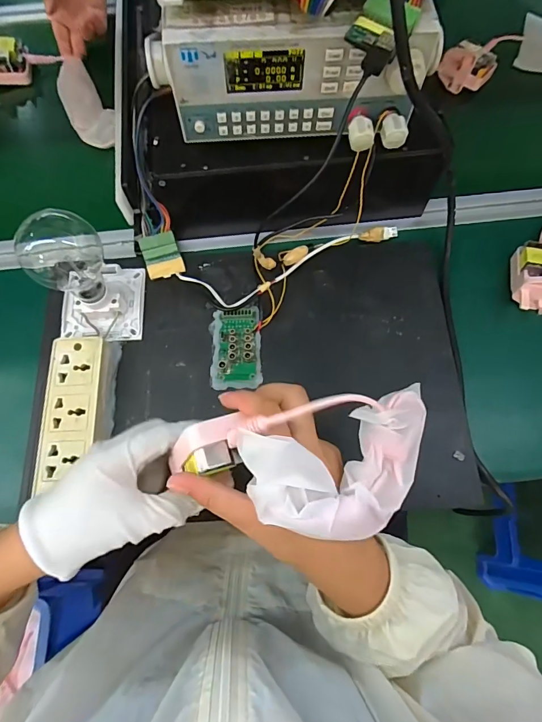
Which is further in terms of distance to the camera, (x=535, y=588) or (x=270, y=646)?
(x=535, y=588)

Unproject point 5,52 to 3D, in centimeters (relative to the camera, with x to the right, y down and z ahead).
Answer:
(-37.0, -42.9, 54.7)

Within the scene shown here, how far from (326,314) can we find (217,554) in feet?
1.053

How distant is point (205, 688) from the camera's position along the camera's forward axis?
0.238 meters

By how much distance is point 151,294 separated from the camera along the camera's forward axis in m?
0.450

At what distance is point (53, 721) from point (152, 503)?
0.146m

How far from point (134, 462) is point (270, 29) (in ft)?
1.114

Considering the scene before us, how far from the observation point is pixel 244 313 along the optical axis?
0.431m

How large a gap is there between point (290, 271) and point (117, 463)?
0.276 meters

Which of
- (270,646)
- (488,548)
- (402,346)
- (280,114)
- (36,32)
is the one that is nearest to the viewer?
(270,646)

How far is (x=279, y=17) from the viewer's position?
0.303m

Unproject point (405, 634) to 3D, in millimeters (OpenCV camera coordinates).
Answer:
(93, 189, 272)

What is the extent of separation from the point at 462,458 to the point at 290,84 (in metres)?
0.373

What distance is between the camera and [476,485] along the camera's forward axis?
0.371m

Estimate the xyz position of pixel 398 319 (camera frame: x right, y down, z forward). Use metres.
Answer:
(0.141, -0.046, 0.436)

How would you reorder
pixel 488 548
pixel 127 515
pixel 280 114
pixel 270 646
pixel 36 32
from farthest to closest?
pixel 488 548, pixel 36 32, pixel 280 114, pixel 270 646, pixel 127 515

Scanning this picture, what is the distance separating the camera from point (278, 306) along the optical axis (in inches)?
17.03

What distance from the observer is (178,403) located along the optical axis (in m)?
0.408

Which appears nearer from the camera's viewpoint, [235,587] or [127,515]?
[127,515]

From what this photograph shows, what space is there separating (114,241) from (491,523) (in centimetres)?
110.4

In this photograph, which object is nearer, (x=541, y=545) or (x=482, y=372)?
(x=482, y=372)

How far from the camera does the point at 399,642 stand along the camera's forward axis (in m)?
0.271

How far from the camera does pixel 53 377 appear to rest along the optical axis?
1.275 ft
